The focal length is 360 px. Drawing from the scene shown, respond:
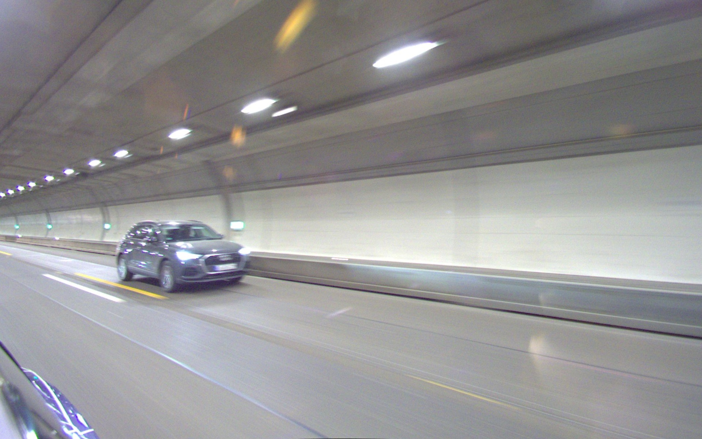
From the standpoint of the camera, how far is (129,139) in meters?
15.8

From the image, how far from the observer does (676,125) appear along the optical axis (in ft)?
26.0

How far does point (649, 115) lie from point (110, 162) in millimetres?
24124

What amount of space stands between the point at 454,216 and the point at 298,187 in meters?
7.16

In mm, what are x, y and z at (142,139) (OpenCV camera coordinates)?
(-8823, -3314, 15805)

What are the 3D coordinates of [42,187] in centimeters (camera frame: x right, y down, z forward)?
(-2802, -272, 3367)

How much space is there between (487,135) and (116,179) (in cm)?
2631

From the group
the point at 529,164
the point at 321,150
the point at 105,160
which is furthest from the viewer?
the point at 105,160

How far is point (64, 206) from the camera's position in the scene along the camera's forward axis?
3938 centimetres

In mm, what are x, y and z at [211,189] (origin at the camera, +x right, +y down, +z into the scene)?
(-7465, -1551, 20389)

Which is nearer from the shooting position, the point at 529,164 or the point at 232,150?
the point at 529,164

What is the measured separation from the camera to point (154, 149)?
57.6 feet

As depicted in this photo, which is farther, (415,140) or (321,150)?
(321,150)

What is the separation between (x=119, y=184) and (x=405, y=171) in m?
24.4

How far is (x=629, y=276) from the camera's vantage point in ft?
27.9

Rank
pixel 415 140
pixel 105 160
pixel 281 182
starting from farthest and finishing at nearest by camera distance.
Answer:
1. pixel 105 160
2. pixel 281 182
3. pixel 415 140

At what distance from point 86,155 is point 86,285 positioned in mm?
13523

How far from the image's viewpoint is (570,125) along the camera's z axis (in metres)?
9.07

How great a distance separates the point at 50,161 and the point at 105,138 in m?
8.59

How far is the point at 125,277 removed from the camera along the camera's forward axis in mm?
10168

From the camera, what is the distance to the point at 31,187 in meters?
33.1

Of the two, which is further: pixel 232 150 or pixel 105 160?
pixel 105 160

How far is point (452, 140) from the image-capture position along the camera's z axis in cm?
1102
